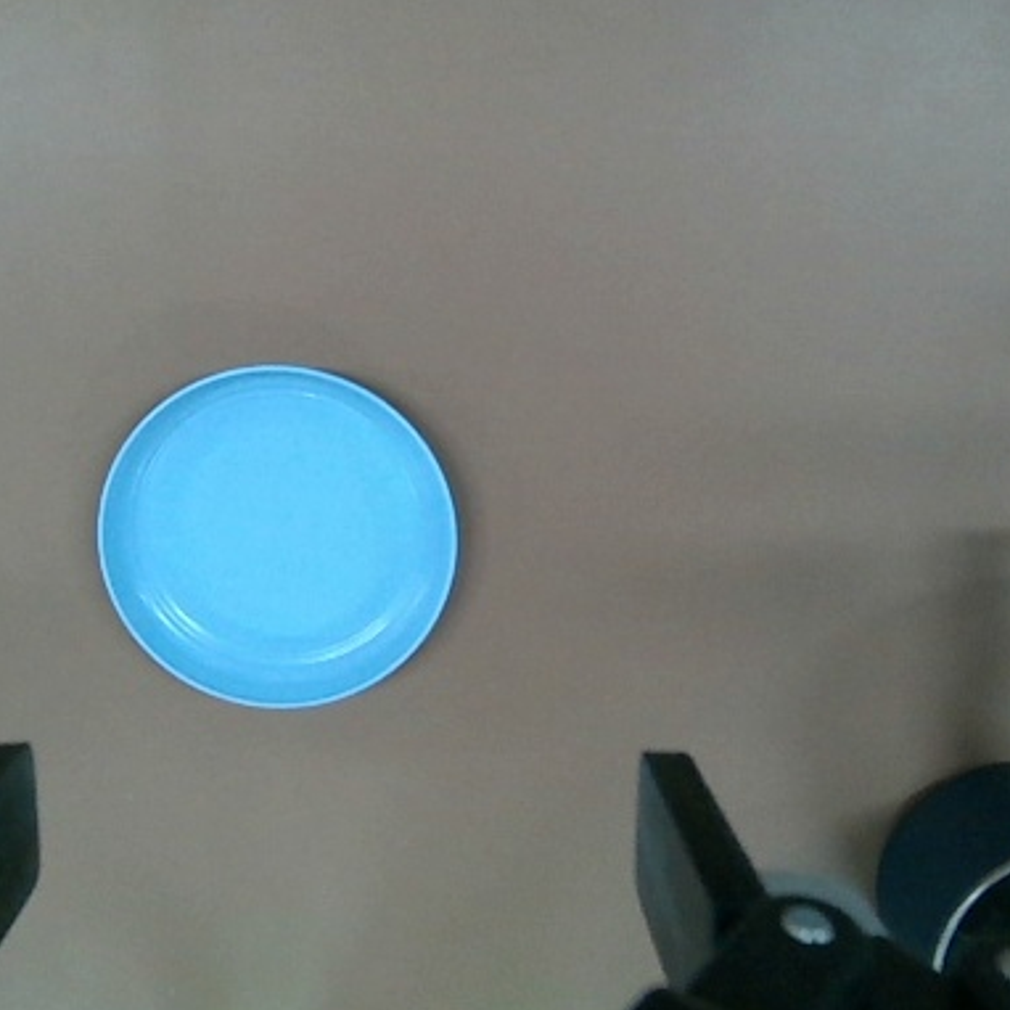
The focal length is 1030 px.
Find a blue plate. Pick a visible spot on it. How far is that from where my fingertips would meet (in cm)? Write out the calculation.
Where the fingertips would meet: at (346, 776), depth: about 16.4 cm
Blue plate: at (276, 530), depth: about 58.0 cm
Forward = object depth - fingertip depth = 58.0 - 16.4 = 41.6 cm
Right of the fingertips: about -6.7 cm
Down from the fingertips: about 1.2 cm
Distance = sqrt(forward^2 + right^2 + down^2) = sqrt(41.6^2 + (-6.7)^2 + 1.2^2) = 42.2 cm
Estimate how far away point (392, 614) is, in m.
0.581
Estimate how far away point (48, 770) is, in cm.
61.6
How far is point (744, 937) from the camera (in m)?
0.104
